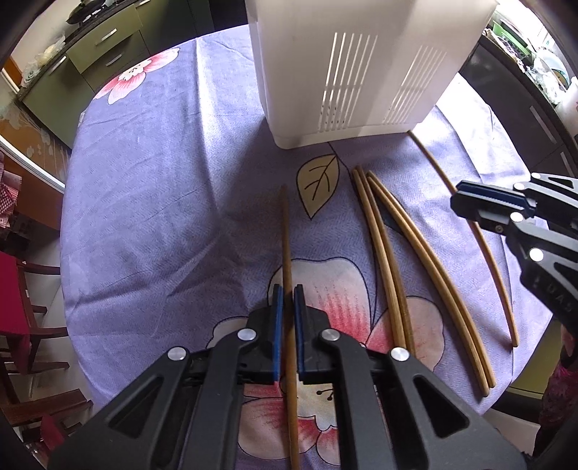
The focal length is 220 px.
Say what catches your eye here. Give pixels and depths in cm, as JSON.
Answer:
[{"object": "purple floral tablecloth", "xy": [162, 180], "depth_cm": 15.4}, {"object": "white slotted utensil holder", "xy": [354, 72], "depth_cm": 9.2}]

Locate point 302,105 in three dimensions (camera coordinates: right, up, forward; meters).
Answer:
(0.009, 0.077, 0.114)

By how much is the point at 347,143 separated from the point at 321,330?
0.463ft

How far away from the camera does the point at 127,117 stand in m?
0.177

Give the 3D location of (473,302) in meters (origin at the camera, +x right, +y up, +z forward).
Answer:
(0.155, -0.054, 0.130)

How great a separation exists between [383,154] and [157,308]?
0.680 feet

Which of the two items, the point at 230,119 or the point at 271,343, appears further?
the point at 230,119

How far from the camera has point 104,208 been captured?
149 millimetres

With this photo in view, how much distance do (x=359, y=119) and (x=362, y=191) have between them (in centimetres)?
5.3

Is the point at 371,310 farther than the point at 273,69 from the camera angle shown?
Yes

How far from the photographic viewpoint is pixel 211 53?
202mm

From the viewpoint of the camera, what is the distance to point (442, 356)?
0.121 m

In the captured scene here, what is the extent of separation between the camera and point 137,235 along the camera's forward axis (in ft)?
0.468

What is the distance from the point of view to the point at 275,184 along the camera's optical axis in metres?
0.152

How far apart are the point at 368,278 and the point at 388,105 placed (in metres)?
0.121

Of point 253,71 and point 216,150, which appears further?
point 253,71

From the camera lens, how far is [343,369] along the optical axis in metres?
0.062

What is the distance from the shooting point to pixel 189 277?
0.136 metres
